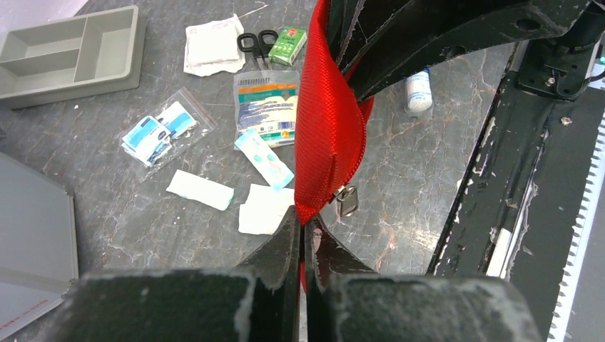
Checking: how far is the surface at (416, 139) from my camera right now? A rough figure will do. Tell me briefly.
Estimated at 39 centimetres.
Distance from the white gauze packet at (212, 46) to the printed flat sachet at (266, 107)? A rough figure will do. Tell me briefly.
Looks like 15 centimetres.
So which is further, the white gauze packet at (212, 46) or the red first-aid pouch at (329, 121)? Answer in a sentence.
The white gauze packet is the more distant one.
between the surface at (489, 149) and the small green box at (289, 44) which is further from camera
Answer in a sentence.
The small green box at (289, 44) is further away.
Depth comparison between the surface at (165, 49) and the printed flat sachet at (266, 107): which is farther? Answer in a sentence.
The more distant is the surface at (165, 49).
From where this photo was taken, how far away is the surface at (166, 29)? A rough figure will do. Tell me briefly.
Estimated at 51 centimetres.
